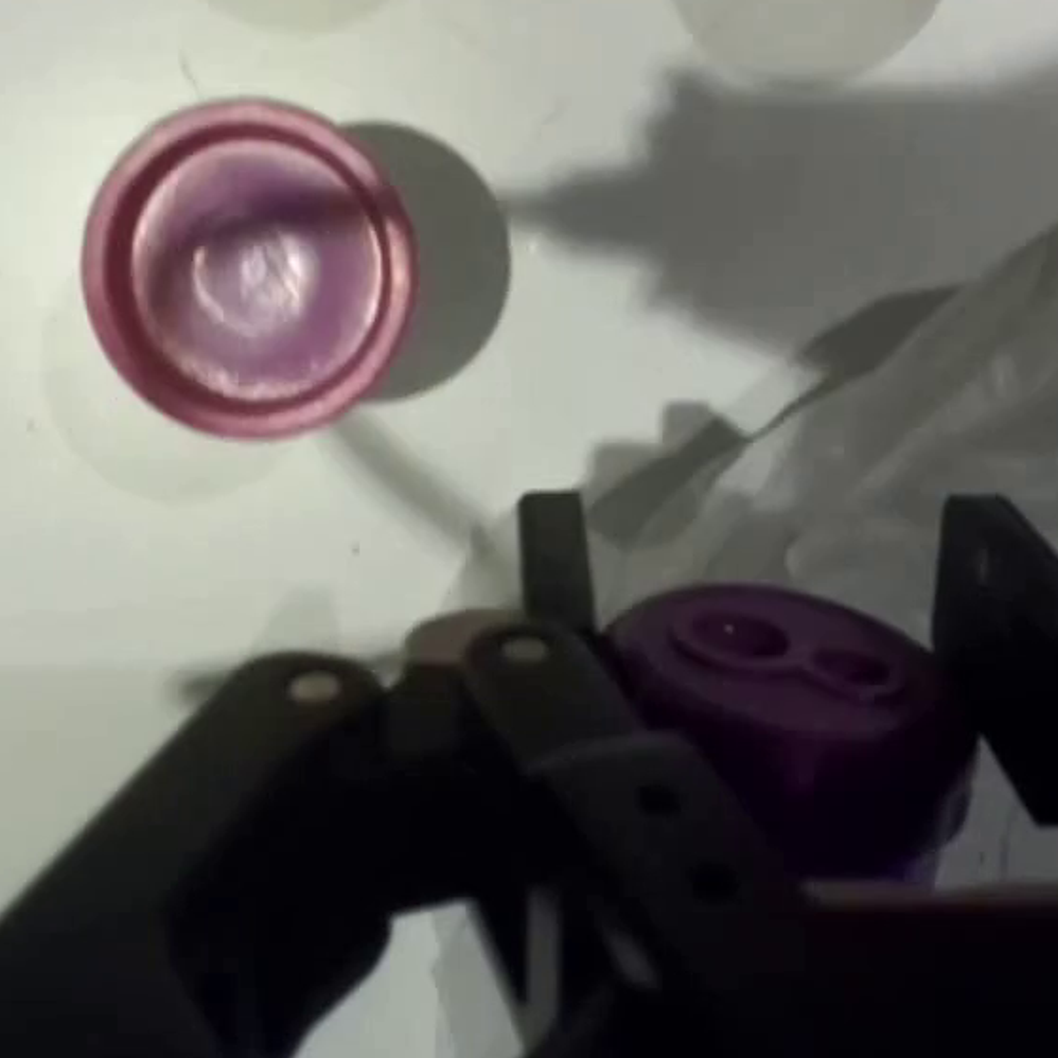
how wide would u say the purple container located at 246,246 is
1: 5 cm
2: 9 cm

1

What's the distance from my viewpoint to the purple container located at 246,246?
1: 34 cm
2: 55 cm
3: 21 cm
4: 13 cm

3

